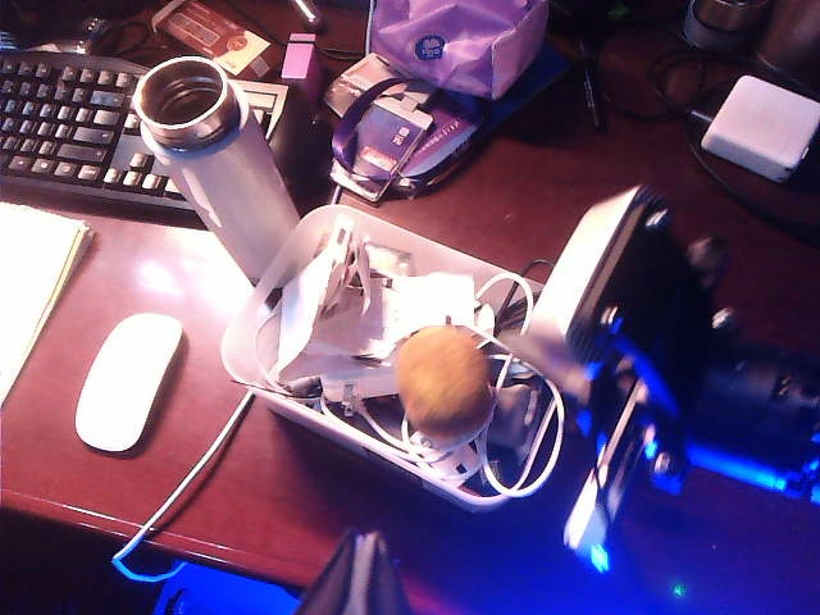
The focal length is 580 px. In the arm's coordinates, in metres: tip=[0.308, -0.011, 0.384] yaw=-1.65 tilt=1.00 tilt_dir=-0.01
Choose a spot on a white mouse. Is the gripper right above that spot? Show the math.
White mouse: pixel (128, 382)
Going straight down, the gripper lands at: (450, 603)
Error right in the picture ≈ -0.257 m
Error up in the picture ≈ 0.154 m
Picture right, in the arm's axes = (cos(yaw), sin(yaw)) = (cos(-1.65), sin(-1.65)) = (-0.079, -0.997)
Picture up, in the arm's axes = (-sin(yaw), cos(yaw)) = (0.997, -0.079)
Move = error right × picture right + error up × picture up = -0.257 × (-0.079, -0.997) + 0.154 × (0.997, -0.079) = (0.174, 0.244) m
New position = tip + move = (0.308, -0.011) + (0.174, 0.244) = (0.482, 0.233) m
Length of the move = √(0.174² + 0.244²) = 0.300 m
Lined up (within 0.02 m)? 0.300 ≥ 0.02, so no
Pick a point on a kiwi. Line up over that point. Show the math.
Kiwi: pixel (442, 382)
Going straight down, the gripper lands at: (450, 603)
Error right in the picture ≈ 0.001 m
Error up in the picture ≈ 0.117 m
Picture right, in the arm's axes = (cos(yaw), sin(yaw)) = (cos(-1.65), sin(-1.65)) = (-0.079, -0.997)
Picture up, in the arm's axes = (-sin(yaw), cos(yaw)) = (0.997, -0.079)
Move = error right × picture right + error up × picture up = 0.001 × (-0.079, -0.997) + 0.117 × (0.997, -0.079) = (0.117, -0.010) m
New position = tip + move = (0.308, -0.011) + (0.117, -0.010) = (0.425, -0.021) m
Length of the move = √(0.117² + (-0.010)²) = 0.117 m
Lined up already (within 0.02 m)? 0.117 ≥ 0.02, so no
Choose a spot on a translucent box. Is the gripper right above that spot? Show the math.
Translucent box: pixel (256, 346)
Going straight down, the gripper lands at: (450, 603)
Error right in the picture ≈ -0.136 m
Error up in the picture ≈ 0.162 m
Picture right, in the arm's axes = (cos(yaw), sin(yaw)) = (cos(-1.65), sin(-1.65)) = (-0.079, -0.997)
Picture up, in the arm's axes = (-sin(yaw), cos(yaw)) = (0.997, -0.079)
Move = error right × picture right + error up × picture up = -0.136 × (-0.079, -0.997) + 0.162 × (0.997, -0.079) = (0.172, 0.123) m
New position = tip + move = (0.308, -0.011) + (0.172, 0.123) = (0.480, 0.112) m
Length of the move = √(0.172² + 0.123²) = 0.211 m
Lined up (within 0.02 m)? 0.211 ≥ 0.02, so no
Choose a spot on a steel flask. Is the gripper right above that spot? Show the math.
Steel flask: pixel (210, 154)
Going straight down, the gripper lands at: (450, 603)
Error right in the picture ≈ -0.134 m
Error up in the picture ≈ 0.231 m
Picture right, in the arm's axes = (cos(yaw), sin(yaw)) = (cos(-1.65), sin(-1.65)) = (-0.079, -0.997)
Picture up, in the arm's axes = (-sin(yaw), cos(yaw)) = (0.997, -0.079)
Move = error right × picture right + error up × picture up = -0.134 × (-0.079, -0.997) + 0.231 × (0.997, -0.079) = (0.241, 0.115) m
New position = tip + move = (0.308, -0.011) + (0.241, 0.115) = (0.549, 0.104) m
Length of the move = √(0.241² + 0.115²) = 0.267 m
Lined up (within 0.02 m)? 0.267 ≥ 0.02, so no
